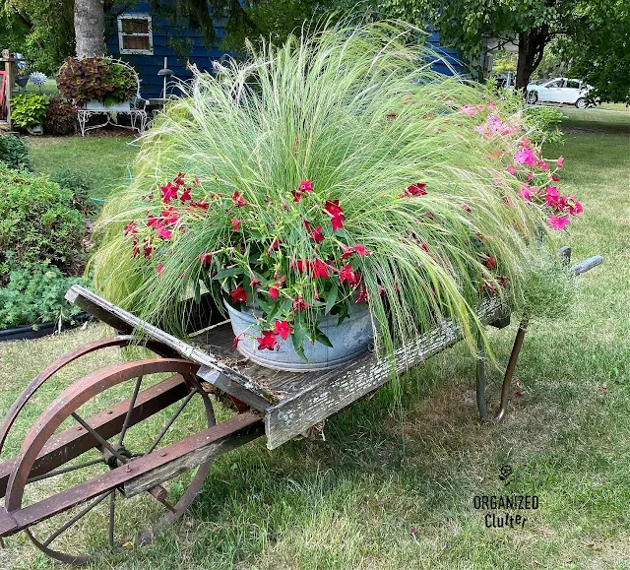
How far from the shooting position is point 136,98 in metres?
10.9

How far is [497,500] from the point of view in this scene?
2.20 meters

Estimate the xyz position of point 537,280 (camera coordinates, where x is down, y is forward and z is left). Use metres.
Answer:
(-0.02, 2.19, -0.82)

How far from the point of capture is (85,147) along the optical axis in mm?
9430

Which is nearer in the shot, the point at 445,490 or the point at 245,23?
the point at 445,490

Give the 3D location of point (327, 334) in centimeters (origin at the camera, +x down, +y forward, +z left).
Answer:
(15, 180, -4)

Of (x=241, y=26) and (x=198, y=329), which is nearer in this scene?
(x=198, y=329)

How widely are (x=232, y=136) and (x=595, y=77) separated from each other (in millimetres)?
16681

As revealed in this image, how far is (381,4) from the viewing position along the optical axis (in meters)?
8.66

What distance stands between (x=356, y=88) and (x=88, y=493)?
1.64m

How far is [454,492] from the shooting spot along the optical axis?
2.22m

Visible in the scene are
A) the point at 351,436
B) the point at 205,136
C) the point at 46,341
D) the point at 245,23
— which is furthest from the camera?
the point at 245,23

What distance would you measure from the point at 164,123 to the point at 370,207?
102 cm

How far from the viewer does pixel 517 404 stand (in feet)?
9.36

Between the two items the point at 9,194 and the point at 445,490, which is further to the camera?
the point at 9,194

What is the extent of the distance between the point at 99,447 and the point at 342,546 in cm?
84

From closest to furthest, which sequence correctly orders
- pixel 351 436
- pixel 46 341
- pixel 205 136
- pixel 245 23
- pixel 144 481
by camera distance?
pixel 144 481 → pixel 205 136 → pixel 351 436 → pixel 46 341 → pixel 245 23

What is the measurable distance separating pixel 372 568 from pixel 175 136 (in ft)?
5.36

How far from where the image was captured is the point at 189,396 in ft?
6.50

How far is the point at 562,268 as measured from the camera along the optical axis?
232 centimetres

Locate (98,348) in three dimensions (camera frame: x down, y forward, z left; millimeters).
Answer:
(208, 1952, 713)

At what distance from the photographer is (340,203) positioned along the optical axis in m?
1.81

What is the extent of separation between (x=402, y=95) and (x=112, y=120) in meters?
10.8
